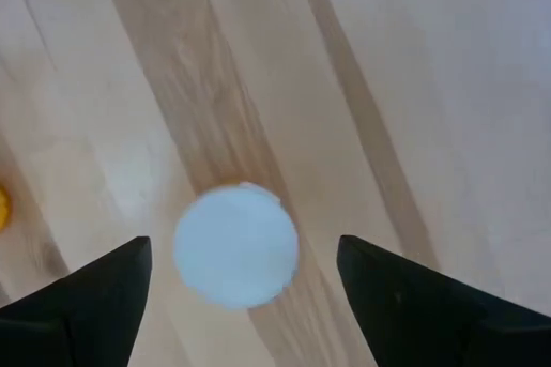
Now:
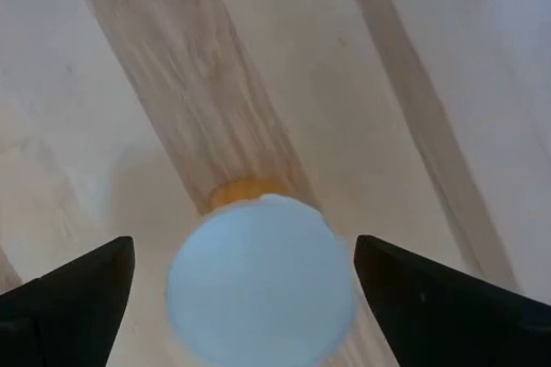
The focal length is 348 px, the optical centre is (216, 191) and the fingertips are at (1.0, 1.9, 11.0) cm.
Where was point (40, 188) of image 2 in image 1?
[80, 175]
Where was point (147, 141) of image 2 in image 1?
[163, 143]
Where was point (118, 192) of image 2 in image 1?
[138, 181]
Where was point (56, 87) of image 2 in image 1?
[98, 99]
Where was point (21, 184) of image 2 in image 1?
[66, 171]
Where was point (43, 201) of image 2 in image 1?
[81, 187]
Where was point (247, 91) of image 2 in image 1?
[242, 110]
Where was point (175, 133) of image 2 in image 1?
[185, 138]
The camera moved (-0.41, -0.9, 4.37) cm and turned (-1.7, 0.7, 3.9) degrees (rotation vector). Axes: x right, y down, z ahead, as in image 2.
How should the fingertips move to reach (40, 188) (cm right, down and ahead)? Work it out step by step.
Match in image 1: (80, 175)
Lens distortion: small
With the camera's turn undone = (80, 175) rotated by (1.7, -0.7, -3.9) degrees = (74, 174)
Shift in x = 74 - 40 = 34 px
Pixels from centre = 74 - 216 = -142 px
Depth = (focal length · move right - pixels from centre · move ahead) / shift = (348 · (-0.41) - (-142) · 4.37) / 34 = (-142.68 - (-620.54)) / 34 = 477.86 / 34 = 14.1 cm
Right of the camera = (x - centre x) · depth / focal length = (40 - 216) · 14.1 / 348 = -7.1 cm
Down from the camera = (y - centre y) · depth / focal length = (188 - 191) · 14.1 / 348 = -0.1 cm
From the fingertips = (right, down, depth) - fingertips = (-7.1, -0.1, 14.1) - (1.0, 1.9, 11.0) = (-8.1, -2.0, 3.1) cm
Between the fingers? no
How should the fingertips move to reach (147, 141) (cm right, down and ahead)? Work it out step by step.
Match in image 1: (163, 143)
Lens distortion: small
With the camera's turn undone = (163, 143) rotated by (1.7, -0.7, -3.9) degrees = (155, 136)
Shift in x = 155 - 147 = 8 px, too small to triangulate
Estimated depth ≈ 14.1 cm
Right of the camera = (x - centre x) · depth / focal length = (147 - 216) · 14.1 / 348 = -2.8 cm
Down from the camera = (y - centre y) · depth / focal length = (141 - 191) · 14.1 / 348 = -2.0 cm
From the fingertips = (right, down, depth) - fingertips = (-2.8, -2.0, 14.1) - (1.0, 1.9, 11.0) = (-3.8, -3.9, 3.1) cm
Between the fingers? no
